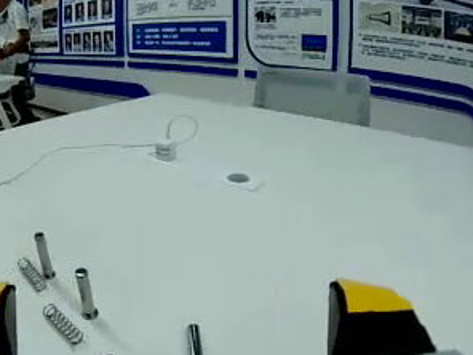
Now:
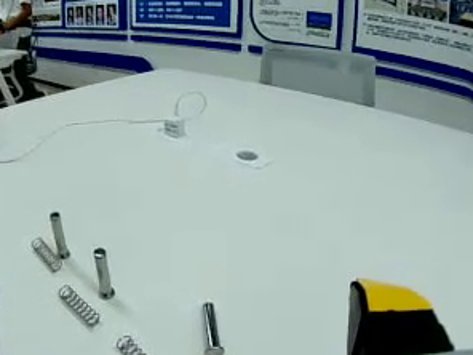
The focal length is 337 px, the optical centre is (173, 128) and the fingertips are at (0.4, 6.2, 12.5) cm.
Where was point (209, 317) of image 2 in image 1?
[194, 339]
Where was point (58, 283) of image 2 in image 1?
[43, 302]
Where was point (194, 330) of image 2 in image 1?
[178, 350]
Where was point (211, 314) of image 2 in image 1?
[196, 335]
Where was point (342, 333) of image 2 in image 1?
[322, 336]
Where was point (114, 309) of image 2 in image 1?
[97, 329]
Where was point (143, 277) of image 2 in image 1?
[127, 298]
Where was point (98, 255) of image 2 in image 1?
[79, 274]
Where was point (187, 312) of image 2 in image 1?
[172, 333]
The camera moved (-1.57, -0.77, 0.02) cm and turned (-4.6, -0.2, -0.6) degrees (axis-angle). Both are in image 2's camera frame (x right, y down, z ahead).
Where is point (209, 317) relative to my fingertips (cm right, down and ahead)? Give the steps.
Match in image 1: (194, 339)
Lens distortion: too large to triangulate
Estimated depth ≈ 27.3 cm
Right of the camera ≈ 3.3 cm
Down from the camera ≈ 17.3 cm
From the fingertips = (right, down, depth) - fingertips = (3.3, 17.3, 27.3) - (0.4, 6.2, 12.5) = (2.9, 11.1, 14.8) cm
If I closed now, would that point be between the fingertips? no
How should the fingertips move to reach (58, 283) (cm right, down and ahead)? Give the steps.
Match in image 1: (43, 302)
Lens distortion: too large to triangulate
Estimated depth ≈ 31.6 cm
Right of the camera ≈ -12.2 cm
Down from the camera ≈ 16.4 cm
From the fingertips = (right, down, depth) - fingertips = (-12.2, 16.4, 31.6) - (0.4, 6.2, 12.5) = (-12.6, 10.2, 19.1) cm
If I closed now, would that point be between the fingertips? no
